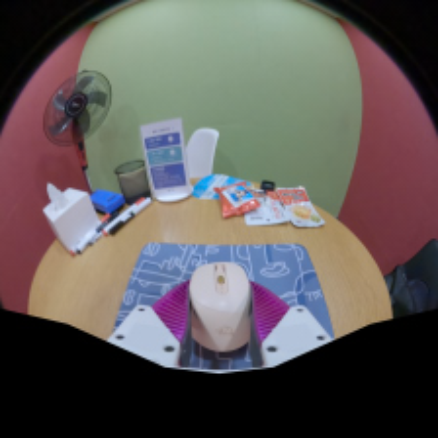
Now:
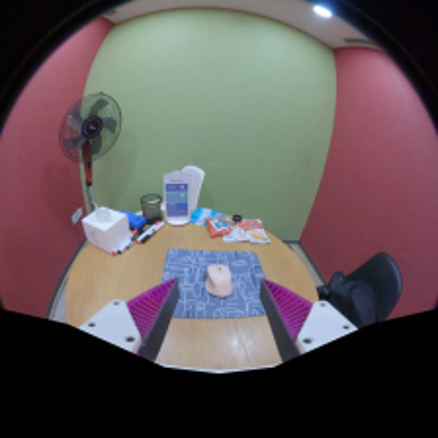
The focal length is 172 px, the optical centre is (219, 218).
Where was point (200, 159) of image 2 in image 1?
[215, 122]
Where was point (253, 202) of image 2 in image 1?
[285, 171]
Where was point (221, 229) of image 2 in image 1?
[242, 204]
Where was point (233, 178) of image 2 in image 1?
[259, 143]
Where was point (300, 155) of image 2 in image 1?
[333, 115]
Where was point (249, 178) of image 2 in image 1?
[278, 142]
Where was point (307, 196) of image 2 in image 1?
[346, 165]
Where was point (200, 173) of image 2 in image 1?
[213, 134]
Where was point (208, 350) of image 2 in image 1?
out of view
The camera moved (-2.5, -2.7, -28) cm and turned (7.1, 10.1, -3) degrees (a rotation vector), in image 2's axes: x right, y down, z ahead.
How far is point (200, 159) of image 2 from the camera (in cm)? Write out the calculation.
In image 1: (215, 122)
Lens distortion: too large to triangulate
Estimated depth ≈ 132.9 cm
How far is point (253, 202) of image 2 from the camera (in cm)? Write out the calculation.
In image 1: (285, 171)
Lens distortion: too large to triangulate
Estimated depth ≈ 158.6 cm
